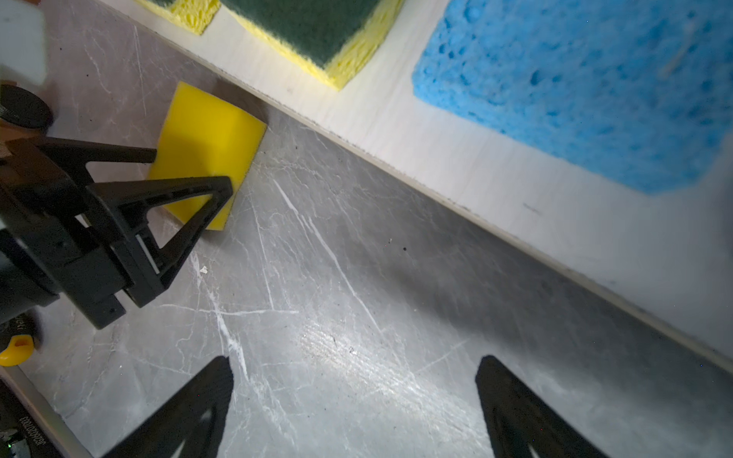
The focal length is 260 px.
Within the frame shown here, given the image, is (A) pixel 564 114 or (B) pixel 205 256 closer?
(A) pixel 564 114

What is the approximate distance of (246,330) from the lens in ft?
0.626

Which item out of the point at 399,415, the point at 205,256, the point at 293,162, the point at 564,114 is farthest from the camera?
the point at 205,256

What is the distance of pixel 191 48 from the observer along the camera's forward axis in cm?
13.3

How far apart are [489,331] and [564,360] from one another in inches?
1.34

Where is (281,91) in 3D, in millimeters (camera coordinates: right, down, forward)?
(-38, -58, 114)

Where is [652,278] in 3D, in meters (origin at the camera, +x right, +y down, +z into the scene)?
(0.077, 0.012, 0.073)

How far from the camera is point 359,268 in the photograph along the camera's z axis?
167 millimetres

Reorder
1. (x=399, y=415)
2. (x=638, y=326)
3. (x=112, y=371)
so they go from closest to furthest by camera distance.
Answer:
(x=638, y=326) < (x=399, y=415) < (x=112, y=371)

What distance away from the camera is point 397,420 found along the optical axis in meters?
0.156

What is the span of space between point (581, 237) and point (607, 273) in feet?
0.036

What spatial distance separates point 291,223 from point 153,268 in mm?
83

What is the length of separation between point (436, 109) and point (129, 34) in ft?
1.143

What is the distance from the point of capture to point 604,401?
12.8 cm

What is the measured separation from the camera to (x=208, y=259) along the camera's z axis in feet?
0.673

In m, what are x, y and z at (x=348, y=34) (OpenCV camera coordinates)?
(-0.006, -0.060, 0.084)

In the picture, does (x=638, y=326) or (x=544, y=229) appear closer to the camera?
(x=544, y=229)

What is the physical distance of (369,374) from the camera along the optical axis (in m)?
0.162

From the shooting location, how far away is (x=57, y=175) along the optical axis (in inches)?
4.90

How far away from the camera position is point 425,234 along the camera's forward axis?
0.511ft

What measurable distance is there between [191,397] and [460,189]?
0.101 meters

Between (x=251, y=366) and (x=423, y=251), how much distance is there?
0.146m

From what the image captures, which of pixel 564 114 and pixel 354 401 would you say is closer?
pixel 564 114
